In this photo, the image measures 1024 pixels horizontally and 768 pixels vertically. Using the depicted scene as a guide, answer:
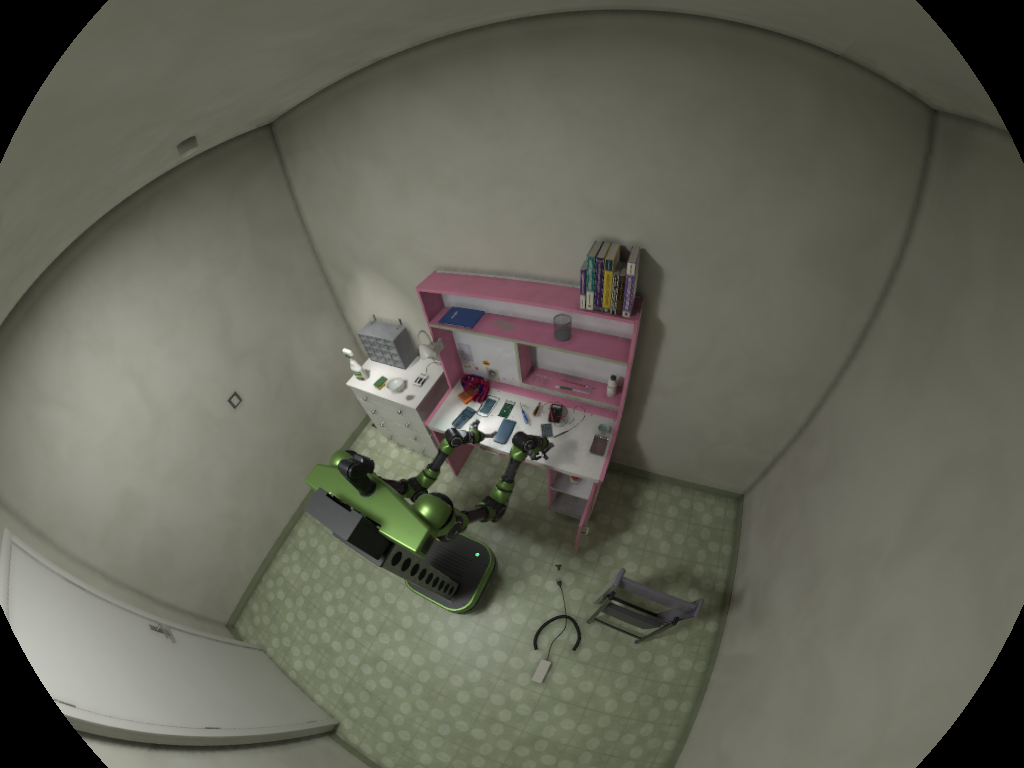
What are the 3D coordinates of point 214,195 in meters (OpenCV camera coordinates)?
(-1.687, -1.069, 1.150)

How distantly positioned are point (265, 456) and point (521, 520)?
6.255 feet

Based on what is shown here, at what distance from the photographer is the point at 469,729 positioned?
1208mm

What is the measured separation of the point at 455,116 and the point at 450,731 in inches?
123.37

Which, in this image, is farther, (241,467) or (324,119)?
(241,467)

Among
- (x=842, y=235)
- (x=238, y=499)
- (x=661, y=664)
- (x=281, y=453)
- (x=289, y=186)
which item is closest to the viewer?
(x=842, y=235)

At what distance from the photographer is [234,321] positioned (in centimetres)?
154.5

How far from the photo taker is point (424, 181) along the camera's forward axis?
1317 millimetres

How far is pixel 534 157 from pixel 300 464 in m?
2.602

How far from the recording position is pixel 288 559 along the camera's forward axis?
2025mm

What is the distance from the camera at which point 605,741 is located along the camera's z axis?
1.073 meters

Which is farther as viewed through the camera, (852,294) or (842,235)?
(852,294)

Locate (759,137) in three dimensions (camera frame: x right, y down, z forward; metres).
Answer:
(0.798, -0.794, 0.661)

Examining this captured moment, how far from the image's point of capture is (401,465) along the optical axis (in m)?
2.587

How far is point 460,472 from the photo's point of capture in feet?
8.189

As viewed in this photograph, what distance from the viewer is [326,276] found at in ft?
7.012

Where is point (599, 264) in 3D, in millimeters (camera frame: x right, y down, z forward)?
(312, -427, 1121)

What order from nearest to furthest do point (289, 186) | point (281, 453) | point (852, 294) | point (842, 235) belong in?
point (842, 235) → point (852, 294) → point (289, 186) → point (281, 453)

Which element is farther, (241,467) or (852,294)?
(241,467)

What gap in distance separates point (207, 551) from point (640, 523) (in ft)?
10.079

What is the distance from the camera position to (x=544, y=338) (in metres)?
1.540

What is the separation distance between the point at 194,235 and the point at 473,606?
2668 millimetres

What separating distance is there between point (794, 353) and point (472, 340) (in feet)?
5.609
